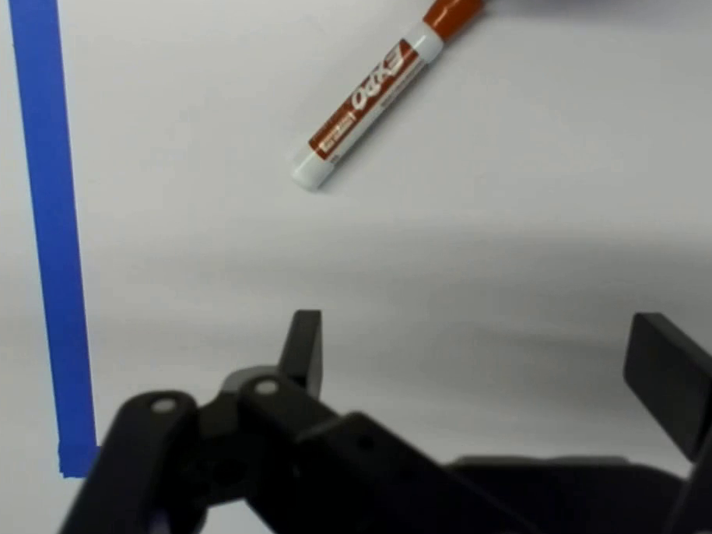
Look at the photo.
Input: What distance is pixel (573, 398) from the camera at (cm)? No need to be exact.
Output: 32cm
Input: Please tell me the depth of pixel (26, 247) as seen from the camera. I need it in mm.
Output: 316mm
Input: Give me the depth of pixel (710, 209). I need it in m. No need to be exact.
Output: 0.28m
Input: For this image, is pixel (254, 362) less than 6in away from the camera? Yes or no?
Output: no
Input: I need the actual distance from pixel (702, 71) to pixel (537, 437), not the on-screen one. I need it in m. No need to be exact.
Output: 0.21m
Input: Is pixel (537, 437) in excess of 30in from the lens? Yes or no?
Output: no
